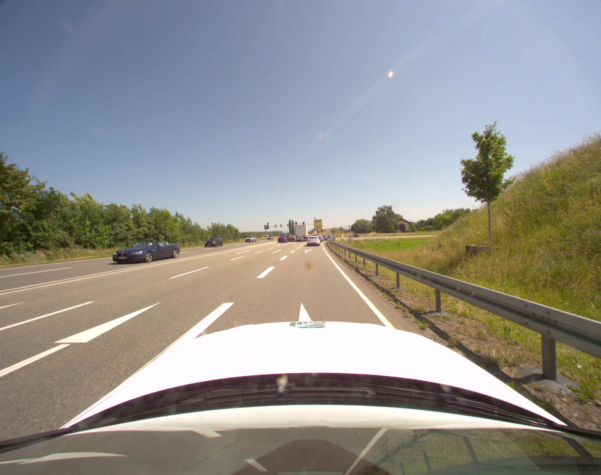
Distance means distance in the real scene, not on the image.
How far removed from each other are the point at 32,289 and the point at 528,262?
47.6 ft

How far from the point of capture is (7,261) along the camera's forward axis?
50.4 feet

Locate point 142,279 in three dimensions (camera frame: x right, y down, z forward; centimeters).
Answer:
(-598, 158, 831)

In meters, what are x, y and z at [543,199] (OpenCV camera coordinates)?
(8.97, -1.36, 8.44)

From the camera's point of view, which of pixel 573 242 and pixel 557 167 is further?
pixel 557 167

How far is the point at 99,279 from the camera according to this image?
28.0 feet

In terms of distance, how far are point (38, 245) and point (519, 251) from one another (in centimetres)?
2949

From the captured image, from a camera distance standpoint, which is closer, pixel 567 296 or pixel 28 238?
pixel 567 296

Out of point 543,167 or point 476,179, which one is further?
point 543,167

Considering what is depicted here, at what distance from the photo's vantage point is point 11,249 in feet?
51.2

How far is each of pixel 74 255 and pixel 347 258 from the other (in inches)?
840

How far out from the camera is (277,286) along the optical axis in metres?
6.86

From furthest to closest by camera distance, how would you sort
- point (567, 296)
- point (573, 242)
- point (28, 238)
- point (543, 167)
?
point (28, 238) > point (543, 167) > point (573, 242) > point (567, 296)

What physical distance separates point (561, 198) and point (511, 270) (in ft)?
14.3

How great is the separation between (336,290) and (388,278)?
2536mm

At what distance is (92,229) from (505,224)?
107 feet

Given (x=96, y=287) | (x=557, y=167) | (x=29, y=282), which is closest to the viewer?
(x=96, y=287)

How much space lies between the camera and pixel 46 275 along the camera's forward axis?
9712 millimetres

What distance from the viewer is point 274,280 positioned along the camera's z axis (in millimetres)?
7809

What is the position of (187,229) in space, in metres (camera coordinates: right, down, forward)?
(-19.41, -1.16, 37.39)

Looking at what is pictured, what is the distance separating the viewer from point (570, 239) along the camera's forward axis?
568 centimetres

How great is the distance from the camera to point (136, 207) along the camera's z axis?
96.8 ft

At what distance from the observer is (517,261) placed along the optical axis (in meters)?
6.73
